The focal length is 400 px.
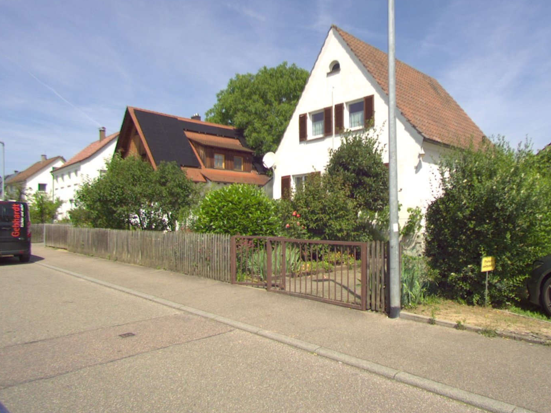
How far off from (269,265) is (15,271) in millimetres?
7702

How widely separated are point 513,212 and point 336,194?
19.4 ft

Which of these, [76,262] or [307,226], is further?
[76,262]

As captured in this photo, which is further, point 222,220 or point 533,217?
point 222,220

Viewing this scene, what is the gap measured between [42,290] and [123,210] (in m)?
6.56

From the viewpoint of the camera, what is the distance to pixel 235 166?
32.8 m

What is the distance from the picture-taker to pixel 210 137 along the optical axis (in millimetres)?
34549

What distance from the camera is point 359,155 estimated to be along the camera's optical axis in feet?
38.8

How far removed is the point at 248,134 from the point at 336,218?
88.0 ft

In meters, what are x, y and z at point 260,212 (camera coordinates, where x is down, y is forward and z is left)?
(0.16, 10.24, 0.36)

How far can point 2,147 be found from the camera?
90.9 ft

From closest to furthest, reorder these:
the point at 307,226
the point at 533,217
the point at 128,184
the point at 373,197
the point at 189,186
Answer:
the point at 533,217 → the point at 307,226 → the point at 373,197 → the point at 128,184 → the point at 189,186

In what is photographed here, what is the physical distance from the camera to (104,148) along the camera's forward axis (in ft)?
145

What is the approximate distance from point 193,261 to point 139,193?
5.44 m

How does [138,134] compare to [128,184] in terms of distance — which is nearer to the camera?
[128,184]

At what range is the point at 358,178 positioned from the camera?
460 inches

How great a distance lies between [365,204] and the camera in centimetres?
1196

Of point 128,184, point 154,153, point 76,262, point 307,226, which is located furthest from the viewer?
point 154,153

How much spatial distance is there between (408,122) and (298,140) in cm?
576

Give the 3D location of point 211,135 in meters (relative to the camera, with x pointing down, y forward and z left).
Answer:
(-5.82, 34.65, 5.38)

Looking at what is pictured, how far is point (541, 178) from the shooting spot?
16.8 feet

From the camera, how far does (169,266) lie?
10.6 m

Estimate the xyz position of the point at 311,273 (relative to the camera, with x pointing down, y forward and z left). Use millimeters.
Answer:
(1609, 9861, -887)
